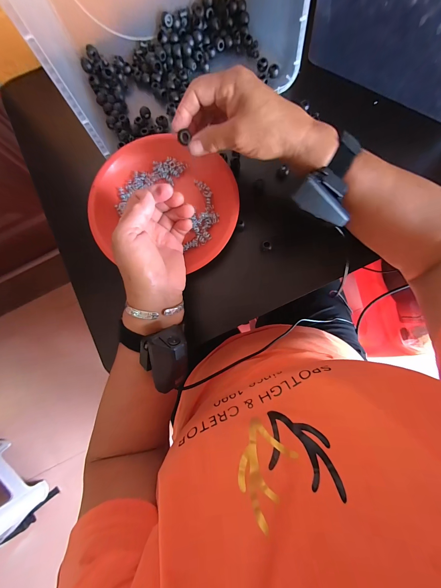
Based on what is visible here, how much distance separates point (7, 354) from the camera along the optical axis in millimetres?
1105

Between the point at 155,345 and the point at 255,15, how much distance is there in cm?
47.1

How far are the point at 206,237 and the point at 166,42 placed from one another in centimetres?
29.5

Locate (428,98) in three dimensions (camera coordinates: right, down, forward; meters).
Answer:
(0.286, -0.269, 0.329)

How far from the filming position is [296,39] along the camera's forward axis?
307 mm

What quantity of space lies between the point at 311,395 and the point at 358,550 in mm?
101

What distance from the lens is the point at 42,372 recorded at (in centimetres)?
115.8

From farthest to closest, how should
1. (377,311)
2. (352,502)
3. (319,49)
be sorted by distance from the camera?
(377,311), (319,49), (352,502)

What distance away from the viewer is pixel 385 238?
0.28 m

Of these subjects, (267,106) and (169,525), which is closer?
(169,525)

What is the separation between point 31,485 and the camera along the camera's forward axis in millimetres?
969

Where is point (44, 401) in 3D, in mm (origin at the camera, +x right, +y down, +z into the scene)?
(-841, 513, 1146)

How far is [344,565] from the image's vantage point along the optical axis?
0.14m

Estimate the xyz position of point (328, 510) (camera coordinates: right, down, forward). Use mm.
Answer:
(73, 147, 162)

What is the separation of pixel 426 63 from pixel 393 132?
0.16 metres

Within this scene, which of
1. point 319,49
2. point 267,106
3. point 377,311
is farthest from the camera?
point 377,311

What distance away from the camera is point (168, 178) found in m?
0.34

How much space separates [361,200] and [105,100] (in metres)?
0.38

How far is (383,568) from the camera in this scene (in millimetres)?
132

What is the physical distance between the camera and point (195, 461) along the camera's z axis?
8.32 inches

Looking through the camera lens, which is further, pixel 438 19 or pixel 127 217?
pixel 438 19

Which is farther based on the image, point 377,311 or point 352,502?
point 377,311

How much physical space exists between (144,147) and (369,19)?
31.1cm
